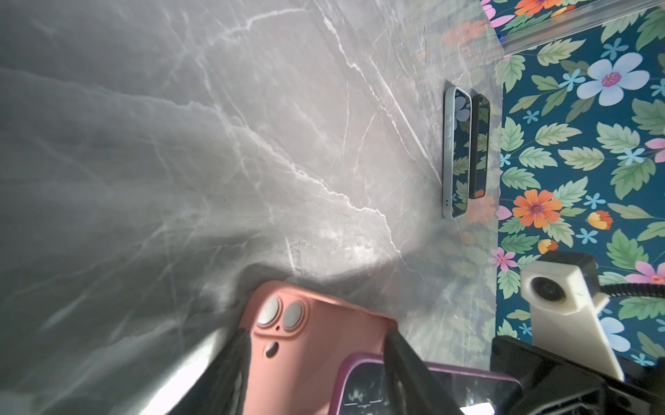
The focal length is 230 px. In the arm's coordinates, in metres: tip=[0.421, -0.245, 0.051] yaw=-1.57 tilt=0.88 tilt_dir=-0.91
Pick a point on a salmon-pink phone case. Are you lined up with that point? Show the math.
Salmon-pink phone case: pixel (338, 329)
Going straight down, the gripper lands at: (274, 318)
Error right in the image ≈ 0.052 m
Error up in the image ≈ -0.023 m
Image right, in the arm's axes = (cos(yaw), sin(yaw)) = (cos(-1.57), sin(-1.57)) = (0.001, -1.000)
Image up, in the arm's axes = (-sin(yaw), cos(yaw)) = (1.000, 0.001)
Move = error right × image right + error up × image up = 0.052 × (0.001, -1.000) + (-0.023) × (1.000, 0.001) = (-0.023, -0.052) m
New position = tip + move = (0.421, -0.245) + (-0.023, -0.052) = (0.398, -0.297) m
Length of the move = √((-0.023)² + (-0.052)²) = 0.057 m
Lined up (within 0.02 m)? 0.057 ≥ 0.02, so no
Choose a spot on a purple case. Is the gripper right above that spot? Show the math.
Purple case: pixel (361, 358)
Going straight down, the gripper lands at: (274, 318)
Error right in the image ≈ 0.027 m
Error up in the image ≈ -0.016 m
Image right, in the arm's axes = (cos(yaw), sin(yaw)) = (cos(-1.57), sin(-1.57)) = (0.001, -1.000)
Image up, in the arm's axes = (-sin(yaw), cos(yaw)) = (1.000, 0.001)
Move = error right × image right + error up × image up = 0.027 × (0.001, -1.000) + (-0.016) × (1.000, 0.001) = (-0.016, -0.027) m
New position = tip + move = (0.421, -0.245) + (-0.016, -0.027) = (0.405, -0.272) m
Length of the move = √((-0.016)² + (-0.027)²) = 0.031 m
Lined up (within 0.02 m)? 0.031 ≥ 0.02, so no
